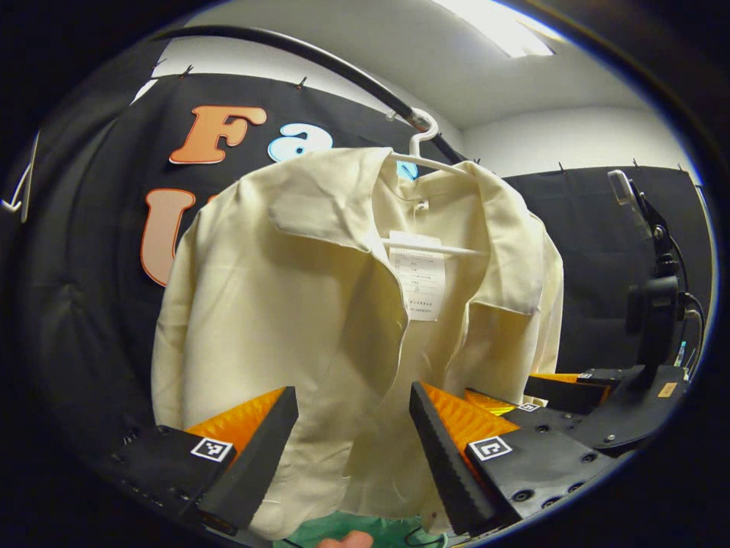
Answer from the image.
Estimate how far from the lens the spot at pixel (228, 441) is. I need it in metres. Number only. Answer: 0.065
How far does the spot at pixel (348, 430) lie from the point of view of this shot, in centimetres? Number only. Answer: 17.6
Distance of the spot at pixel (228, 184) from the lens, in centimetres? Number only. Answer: 55.6
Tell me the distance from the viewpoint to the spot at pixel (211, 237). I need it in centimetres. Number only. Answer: 15.9
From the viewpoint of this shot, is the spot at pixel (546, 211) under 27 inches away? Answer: No.
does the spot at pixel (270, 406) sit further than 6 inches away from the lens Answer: No.
